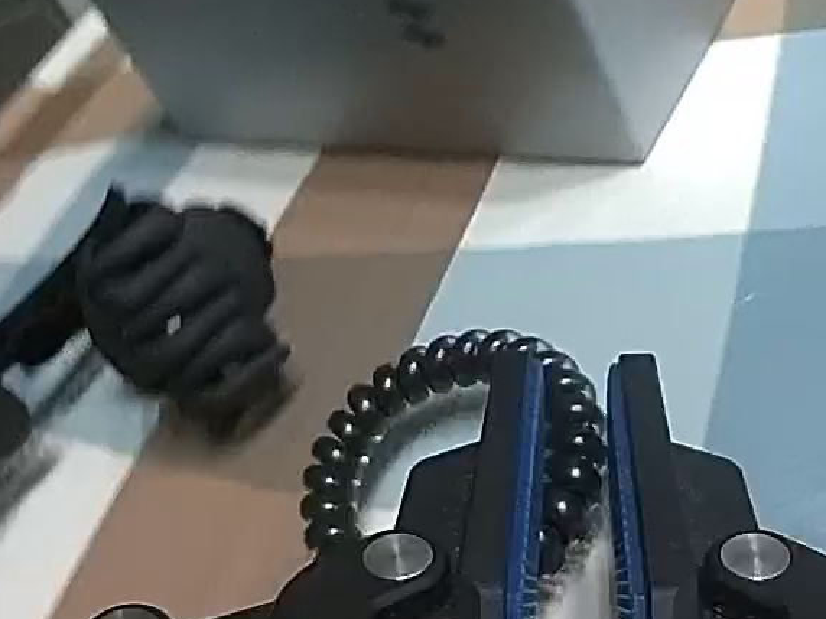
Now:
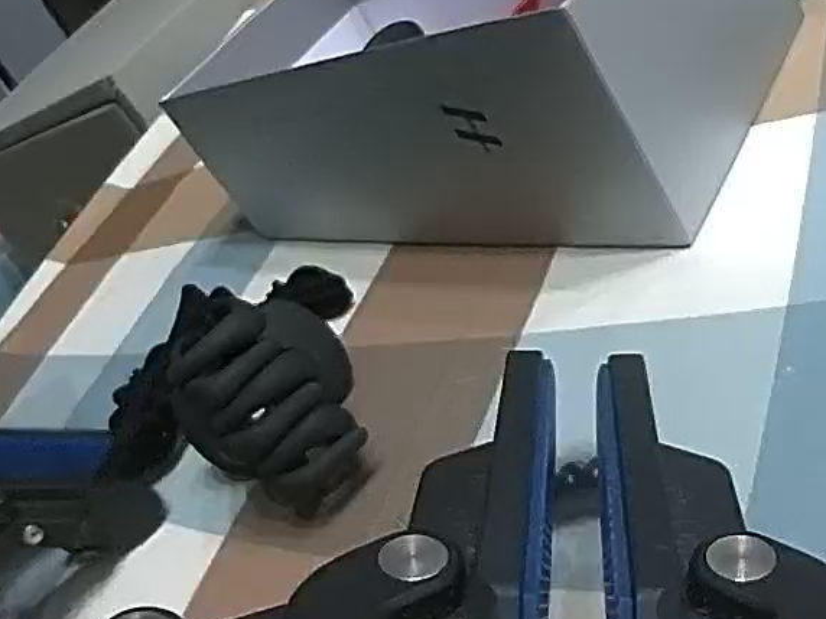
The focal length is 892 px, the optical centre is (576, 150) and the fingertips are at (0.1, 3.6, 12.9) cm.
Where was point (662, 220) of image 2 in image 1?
[613, 134]
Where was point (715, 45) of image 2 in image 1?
out of view
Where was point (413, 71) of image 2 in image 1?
out of view
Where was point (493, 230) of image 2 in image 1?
[430, 136]
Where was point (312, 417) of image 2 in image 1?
[230, 330]
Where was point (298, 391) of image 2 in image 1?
[215, 300]
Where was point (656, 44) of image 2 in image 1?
out of view
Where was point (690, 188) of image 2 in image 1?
[646, 102]
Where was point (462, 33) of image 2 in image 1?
out of view
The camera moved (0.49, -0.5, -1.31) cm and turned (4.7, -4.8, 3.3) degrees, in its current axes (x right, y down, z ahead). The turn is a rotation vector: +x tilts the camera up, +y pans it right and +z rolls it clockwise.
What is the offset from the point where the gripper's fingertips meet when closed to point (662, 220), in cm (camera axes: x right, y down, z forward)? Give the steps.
Match in image 1: (613, 134)
Lens distortion: small
Corrected for the turn = (613, 134) rotated by (-4.7, 4.8, -3.3) degrees = (690, 203)
Shift in x = 690 - 662 = 28 px
Pixels from centre = 690 - 576 = 114 px
Depth = (focal length * move right - pixels from centre * move ahead) / shift = (892 * 0.49 - 114 * (-1.31)) / 28 = (437.08 - (-149.34)) / 28 = 586.42 / 28 = 20.9 cm
Right of the camera = (x - centre x) * depth / focal length = (662 - 576) * 20.9 / 892 = 2.0 cm
Down from the camera = (y - centre y) * depth / focal length = (220 - 150) * 20.9 / 892 = 1.6 cm
Offset = (right, down, depth) - fingertips = (2.0, 1.6, 20.9) - (0.1, 3.6, 12.9) = (1.9, -2.0, 8.0) cm
Would the fingertips close on that exact spot? no
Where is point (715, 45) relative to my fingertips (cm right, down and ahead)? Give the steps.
Match in image 1: out of view, so can't triangulate
Estimated depth ~ 21.4 cm
Right of the camera = (x - centre x) * depth / focal length = (715 - 576) * 21.4 / 892 = 3.3 cm
Down from the camera = (y - centre y) * depth / focal length = (45 - 150) * 21.4 / 892 = -2.5 cm
Offset = (right, down, depth) - fingertips = (3.3, -2.5, 21.4) - (0.1, 3.6, 12.9) = (3.2, -6.1, 8.5) cm
Would the fingertips close on that exact spot? no
